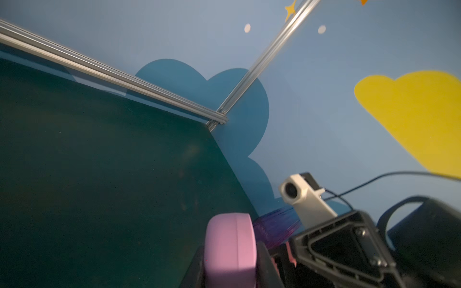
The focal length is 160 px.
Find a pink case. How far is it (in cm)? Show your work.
Pixel: (229, 256)
Edges: (204, 250), (256, 250)
Span in the image = 256 - 204 = 52 px
Real span ≈ 2.6 cm
Distance = focal length × real span / span in the image = 160 × 2.6 / 52 = 8.0 cm
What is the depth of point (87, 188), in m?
0.305
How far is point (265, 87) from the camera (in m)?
0.696
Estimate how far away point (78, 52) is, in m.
0.398
